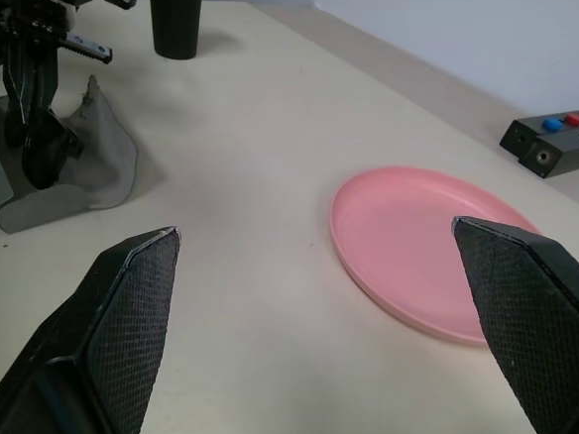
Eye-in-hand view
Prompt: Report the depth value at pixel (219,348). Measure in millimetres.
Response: Approx. 232 mm.

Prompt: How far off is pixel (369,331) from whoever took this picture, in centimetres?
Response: Approx. 26.1 cm.

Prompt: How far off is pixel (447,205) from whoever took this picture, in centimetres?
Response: Approx. 38.7 cm.

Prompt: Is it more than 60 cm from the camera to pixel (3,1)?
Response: No.

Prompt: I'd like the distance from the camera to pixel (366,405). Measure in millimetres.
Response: Approx. 222 mm.

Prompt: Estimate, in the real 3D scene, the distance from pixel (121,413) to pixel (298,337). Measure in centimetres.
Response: Approx. 19.0 cm.

